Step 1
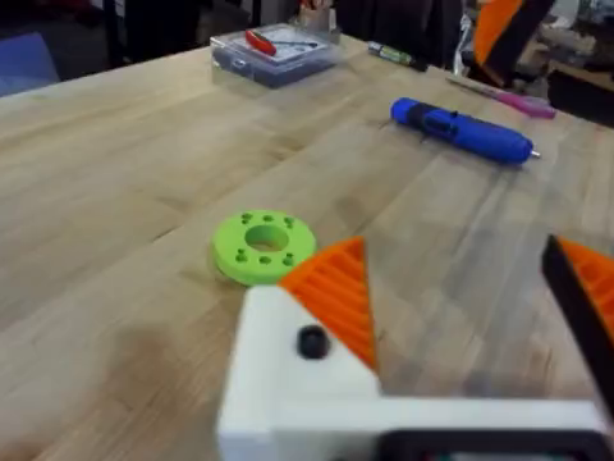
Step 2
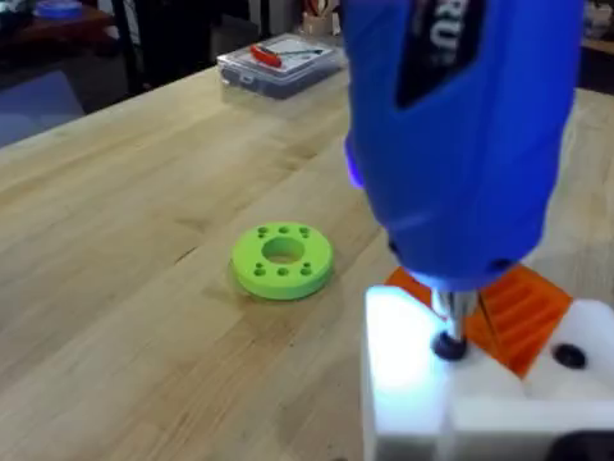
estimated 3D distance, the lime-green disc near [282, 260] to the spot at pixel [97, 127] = 367 mm
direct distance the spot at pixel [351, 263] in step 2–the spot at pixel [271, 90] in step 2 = 409 mm
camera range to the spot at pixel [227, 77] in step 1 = 729 mm
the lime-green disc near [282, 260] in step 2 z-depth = 427 mm
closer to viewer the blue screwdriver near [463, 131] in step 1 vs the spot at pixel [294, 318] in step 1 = The spot at pixel [294, 318] in step 1
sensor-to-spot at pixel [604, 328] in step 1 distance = 117 mm
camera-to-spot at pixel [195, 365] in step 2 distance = 341 mm
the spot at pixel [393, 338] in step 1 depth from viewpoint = 362 mm
